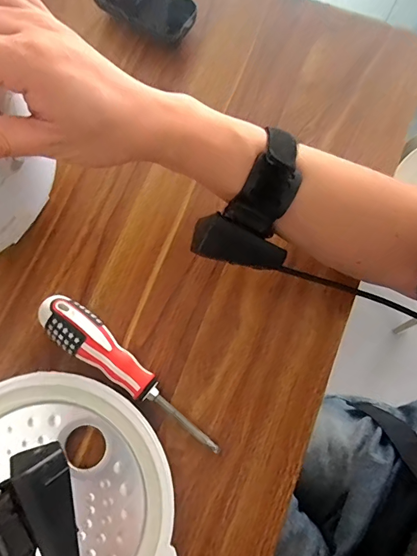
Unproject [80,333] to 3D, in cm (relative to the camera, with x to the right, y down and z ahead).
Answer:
(-10.2, 4.4, 32.5)

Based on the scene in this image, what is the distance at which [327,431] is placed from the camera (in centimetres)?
47.4

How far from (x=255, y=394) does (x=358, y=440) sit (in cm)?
19.2

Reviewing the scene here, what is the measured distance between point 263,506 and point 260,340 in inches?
5.31

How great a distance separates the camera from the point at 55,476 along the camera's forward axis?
0.230m

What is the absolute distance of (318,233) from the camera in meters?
0.301

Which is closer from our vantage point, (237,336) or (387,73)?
(237,336)

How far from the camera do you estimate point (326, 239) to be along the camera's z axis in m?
0.302

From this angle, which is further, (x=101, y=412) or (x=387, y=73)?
(x=387, y=73)

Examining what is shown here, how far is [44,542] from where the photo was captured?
8.75 inches

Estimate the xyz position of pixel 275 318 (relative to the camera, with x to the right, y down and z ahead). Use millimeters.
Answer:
(60, 36, 362)

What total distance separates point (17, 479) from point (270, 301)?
0.232 meters

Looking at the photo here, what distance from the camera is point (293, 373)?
352 mm

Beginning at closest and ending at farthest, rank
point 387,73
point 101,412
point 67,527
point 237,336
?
point 67,527 → point 101,412 → point 237,336 → point 387,73

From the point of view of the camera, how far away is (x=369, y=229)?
29.1cm

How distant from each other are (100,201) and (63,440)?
0.216 meters

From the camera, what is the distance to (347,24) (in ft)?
1.414

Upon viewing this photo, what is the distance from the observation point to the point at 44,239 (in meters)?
0.382

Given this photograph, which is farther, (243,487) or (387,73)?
(387,73)

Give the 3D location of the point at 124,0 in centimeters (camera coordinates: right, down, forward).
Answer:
(-8.6, -28.6, 42.3)

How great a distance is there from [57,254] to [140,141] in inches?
6.65

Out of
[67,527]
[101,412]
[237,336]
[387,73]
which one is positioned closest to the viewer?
[67,527]

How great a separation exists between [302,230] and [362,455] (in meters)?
0.287
